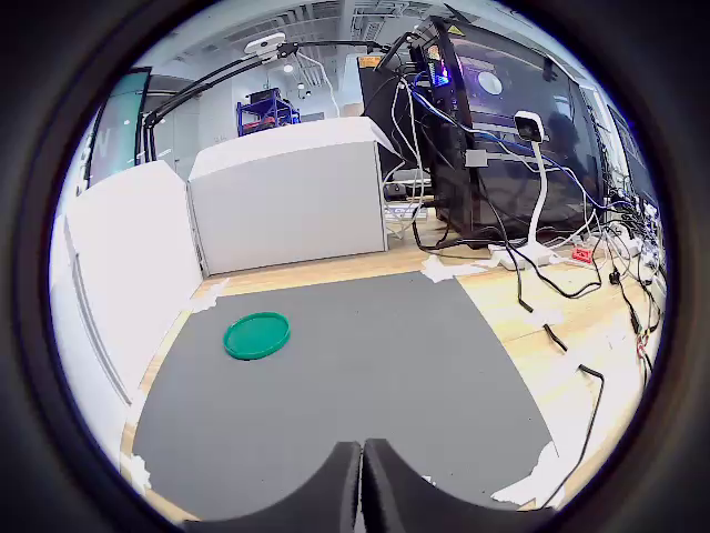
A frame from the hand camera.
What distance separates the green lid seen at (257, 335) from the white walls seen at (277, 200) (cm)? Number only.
24.4
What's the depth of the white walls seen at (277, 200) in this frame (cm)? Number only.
49.2
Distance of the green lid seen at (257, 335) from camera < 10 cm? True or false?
False
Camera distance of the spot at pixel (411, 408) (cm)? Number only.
22.8
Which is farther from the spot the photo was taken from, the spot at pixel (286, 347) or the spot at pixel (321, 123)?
spot at pixel (321, 123)
